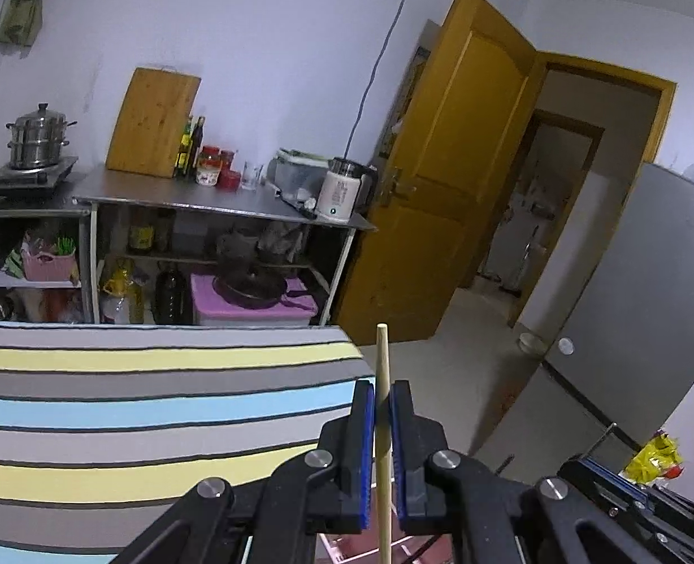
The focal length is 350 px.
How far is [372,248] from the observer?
1.62 metres

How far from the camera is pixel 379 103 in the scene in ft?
5.36

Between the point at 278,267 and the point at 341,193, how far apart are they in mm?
508

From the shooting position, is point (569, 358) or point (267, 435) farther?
point (569, 358)

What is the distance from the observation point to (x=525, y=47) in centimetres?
136.9

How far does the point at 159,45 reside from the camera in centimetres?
103.8

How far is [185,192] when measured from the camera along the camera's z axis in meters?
1.16

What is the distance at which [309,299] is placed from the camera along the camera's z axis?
60.85 inches

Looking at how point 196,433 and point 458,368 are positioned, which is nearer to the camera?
point 196,433

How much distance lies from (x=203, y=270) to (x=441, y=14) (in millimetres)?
1828

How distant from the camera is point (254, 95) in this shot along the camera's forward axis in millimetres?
1350

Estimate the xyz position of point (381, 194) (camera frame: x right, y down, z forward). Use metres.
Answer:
(0.148, -0.387, 1.492)

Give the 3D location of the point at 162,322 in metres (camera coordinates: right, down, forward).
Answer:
(-0.884, 0.182, 1.482)

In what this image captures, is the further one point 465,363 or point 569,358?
point 465,363

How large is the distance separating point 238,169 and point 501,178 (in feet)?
4.68

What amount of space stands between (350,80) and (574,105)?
7.287 feet

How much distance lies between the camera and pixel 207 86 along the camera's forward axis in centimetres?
123.5

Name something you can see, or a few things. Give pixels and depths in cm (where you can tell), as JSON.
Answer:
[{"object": "wooden chopstick", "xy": [383, 463]}, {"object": "striped tablecloth", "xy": [105, 414], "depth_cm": 34.0}]
